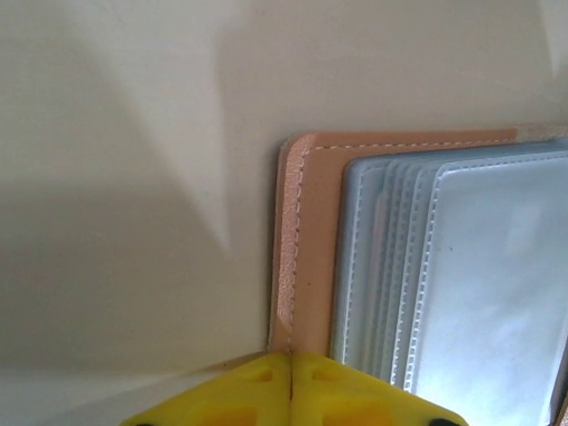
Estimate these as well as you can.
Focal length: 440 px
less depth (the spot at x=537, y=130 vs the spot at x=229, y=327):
spot at x=229, y=327
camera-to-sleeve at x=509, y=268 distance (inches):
4
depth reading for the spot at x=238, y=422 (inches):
3
